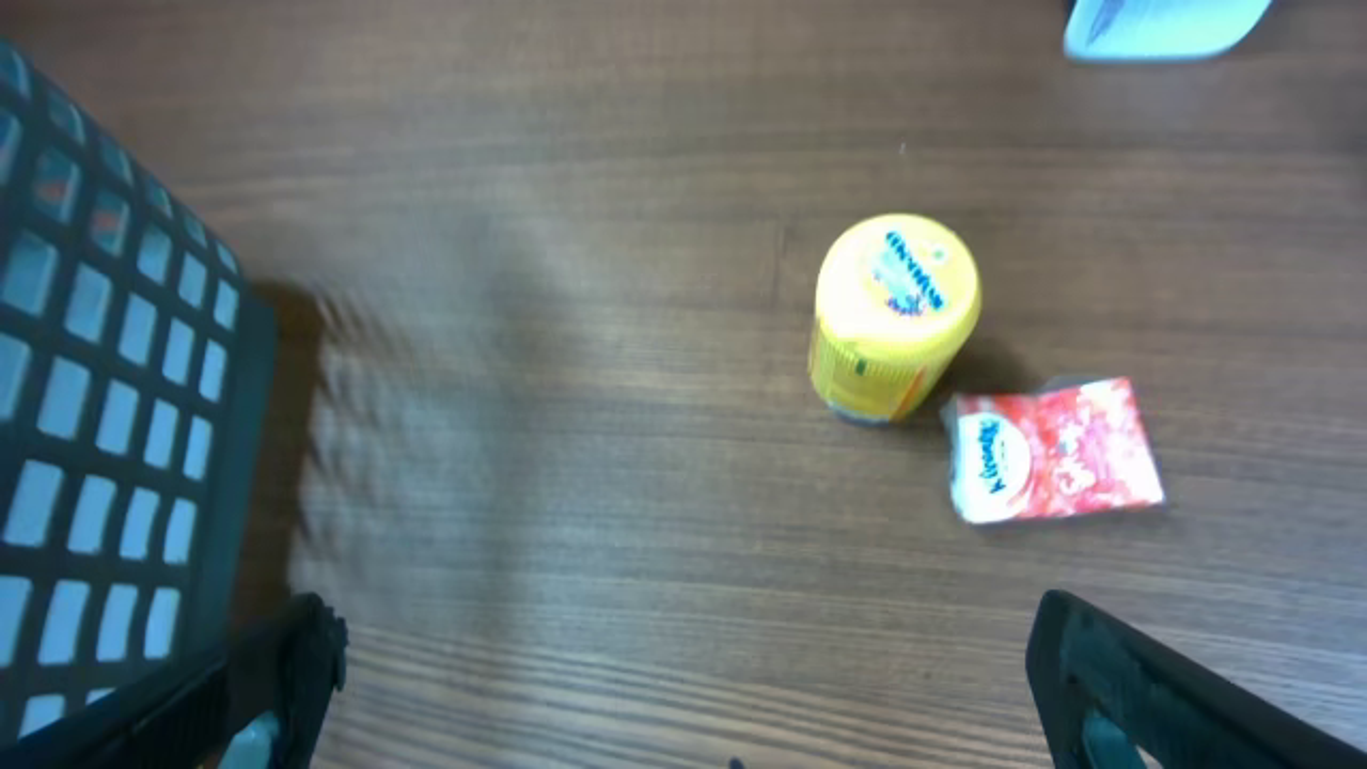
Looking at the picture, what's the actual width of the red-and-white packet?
approximately 4.9 centimeters
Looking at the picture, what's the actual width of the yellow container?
approximately 5.4 centimeters
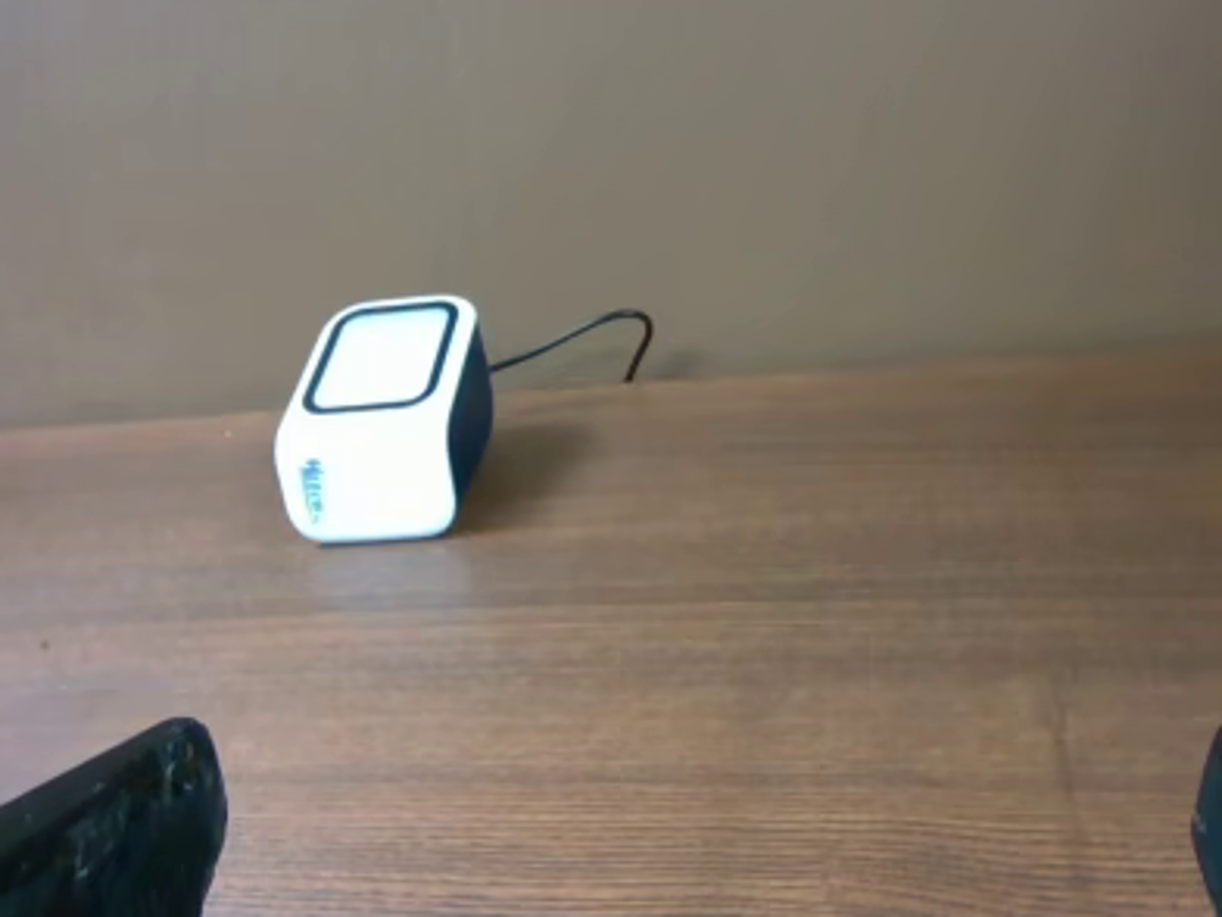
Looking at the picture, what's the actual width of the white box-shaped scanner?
approximately 10.1 centimeters
